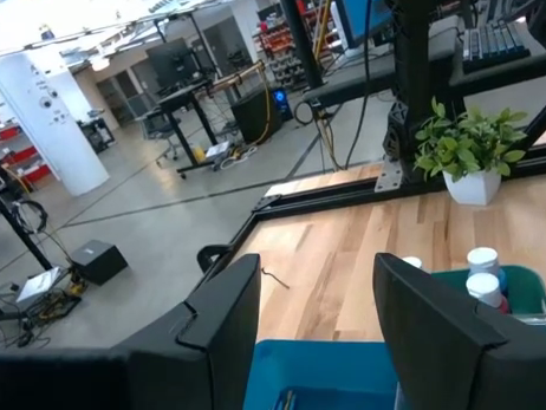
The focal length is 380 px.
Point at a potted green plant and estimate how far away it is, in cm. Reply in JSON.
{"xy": [465, 145], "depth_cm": 54.7}
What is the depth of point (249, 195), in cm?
360.6
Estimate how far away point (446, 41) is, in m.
1.123
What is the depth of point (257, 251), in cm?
77.2
